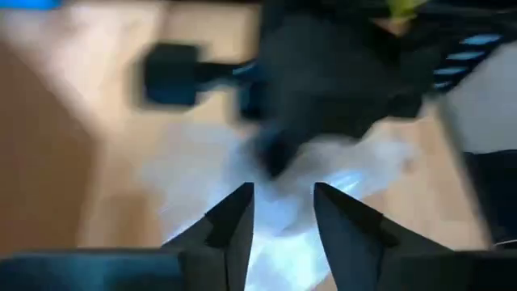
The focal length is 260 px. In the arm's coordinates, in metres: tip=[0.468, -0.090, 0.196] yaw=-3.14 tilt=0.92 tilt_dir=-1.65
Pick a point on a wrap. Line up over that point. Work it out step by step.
Wrap: pixel (275, 218)
Where the gripper would land: (253, 266)
Gap right in the image ≈ 0.023 m
Gap up in the image ≈ 0.050 m
Image right, in the arm's axes = (cos(yaw), sin(yaw)) = (cos(-3.14), sin(-3.14)) = (-1.000, -0.002)
Image up, in the arm's axes = (-sin(yaw), cos(yaw)) = (0.002, -1.000)
Move = gap right · image right + gap up · image up = 0.023 · (-1.000, -0.002) + 0.050 · (0.002, -1.000) = (-0.023, -0.050) m
New position = tip + move = (0.468, -0.090) + (-0.023, -0.050) = (0.445, -0.140) m
Distance to move = √((-0.023)² + (-0.050)²) = 0.055 m
Lined up before the move (within 0.02 m)? 0.055 ≥ 0.02, so no
